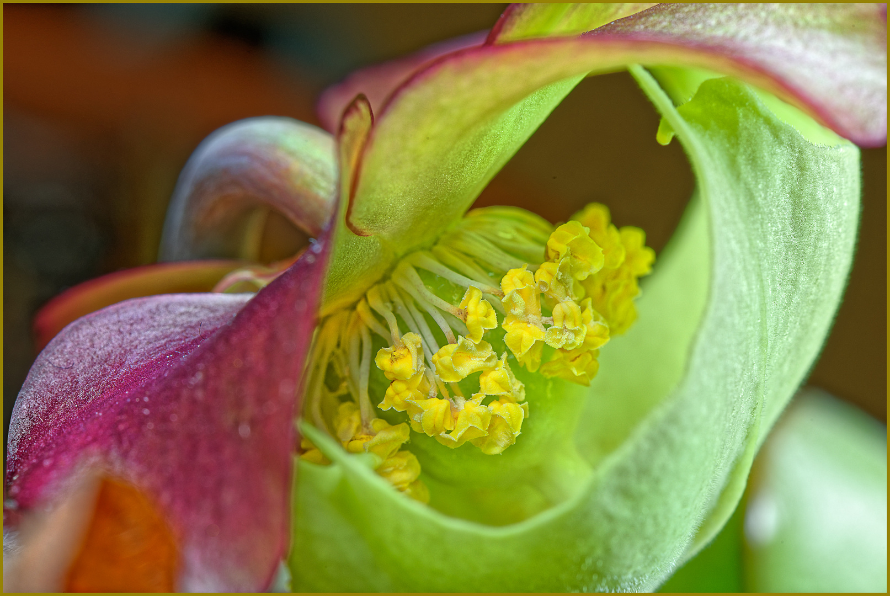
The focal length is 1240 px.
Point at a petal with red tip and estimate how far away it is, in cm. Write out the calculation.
Pixel: (180, 417)
Edges: (9, 468), (297, 382)
Size in the image = √((297 - 9)² + (468 - 382)²) = 301 px
Real size ≈ 1.6 cm
Distance from the camera = focal length × real size / size in the image = 1240 × 1.6 / 301 = 6.6 cm
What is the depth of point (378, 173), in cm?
7.3
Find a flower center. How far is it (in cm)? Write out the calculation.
Pixel: (472, 334)
Edges: (303, 441), (640, 230)
Size in the image = √((640 - 303)² + (441 - 230)²) = 398 px
Real size ≈ 2.6 cm
Distance from the camera = focal length × real size / size in the image = 1240 × 2.6 / 398 = 8.1 cm
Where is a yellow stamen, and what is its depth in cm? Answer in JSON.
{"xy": [463, 360], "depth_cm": 8.0}
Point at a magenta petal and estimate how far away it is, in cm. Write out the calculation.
Pixel: (249, 186)
Edges: (162, 239), (333, 142)
Size in the image = √((333 - 162)² + (239 - 142)²) = 197 px
Real size ≈ 1.5 cm
Distance from the camera = focal length × real size / size in the image = 1240 × 1.5 / 197 = 9.4 cm
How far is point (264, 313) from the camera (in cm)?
6.6
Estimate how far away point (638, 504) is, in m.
0.071
